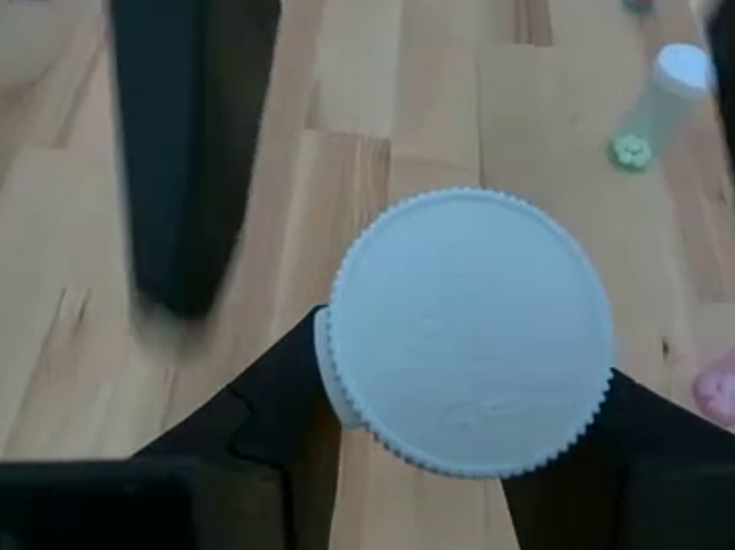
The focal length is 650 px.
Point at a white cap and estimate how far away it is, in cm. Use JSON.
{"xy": [468, 326], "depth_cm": 6.2}
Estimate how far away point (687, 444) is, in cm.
6.1
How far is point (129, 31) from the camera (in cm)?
7.5
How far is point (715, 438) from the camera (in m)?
0.06
